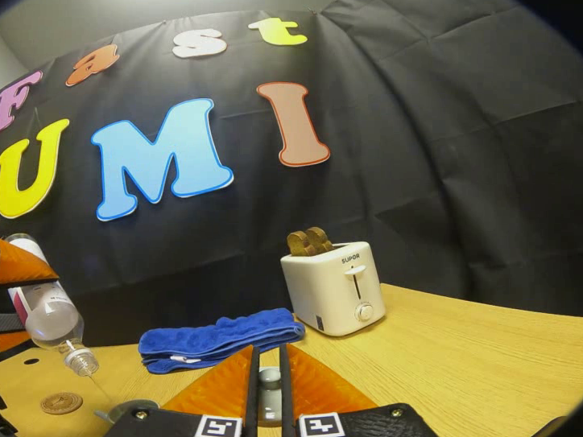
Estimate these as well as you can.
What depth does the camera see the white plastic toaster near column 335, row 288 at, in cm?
About 41.0 centimetres
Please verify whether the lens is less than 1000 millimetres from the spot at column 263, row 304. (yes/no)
Yes
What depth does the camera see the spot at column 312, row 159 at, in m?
About 0.746 metres
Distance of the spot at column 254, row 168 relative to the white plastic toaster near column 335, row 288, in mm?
About 437 millimetres
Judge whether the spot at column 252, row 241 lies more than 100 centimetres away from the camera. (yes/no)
No
